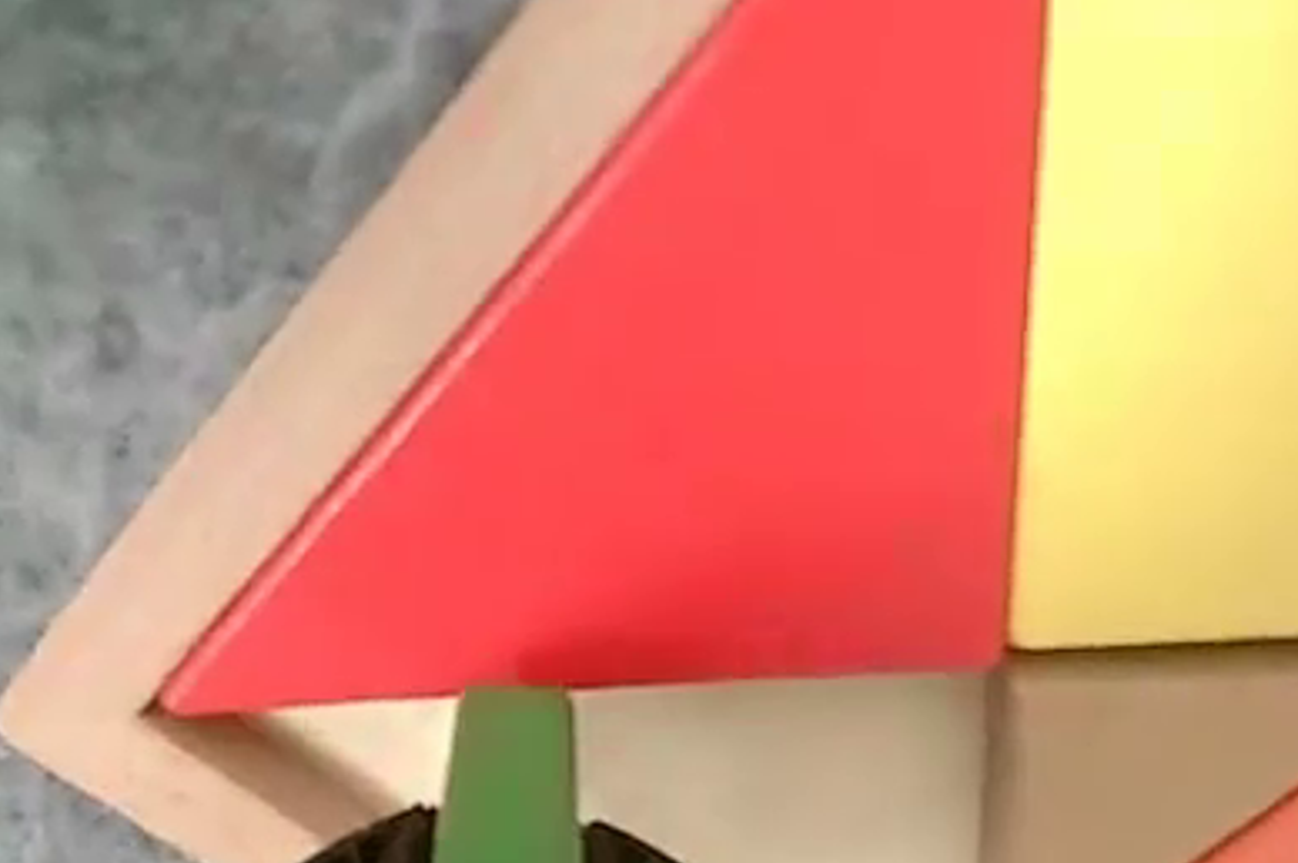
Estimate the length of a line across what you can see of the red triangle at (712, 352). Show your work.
Real span ~ 4.7 cm
Opposite edges: (555, 221), (1004, 596)
Span in the image = sqrt((1004 - 555)**2 + (596 - 221)**2) = 585 px
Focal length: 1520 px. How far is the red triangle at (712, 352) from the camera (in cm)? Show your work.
Distance from the camera = focal length * real span / span in the image = 1520 * 4.7 / 585 = 12.2 cm
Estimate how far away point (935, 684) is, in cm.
13.4
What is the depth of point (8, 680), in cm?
14.1
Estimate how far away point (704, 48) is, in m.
0.105
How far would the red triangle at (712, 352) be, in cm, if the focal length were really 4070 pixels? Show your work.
Distance from the camera = focal length * real span / span in the image = 4070 * 4.7 / 585 = 32.7 cm
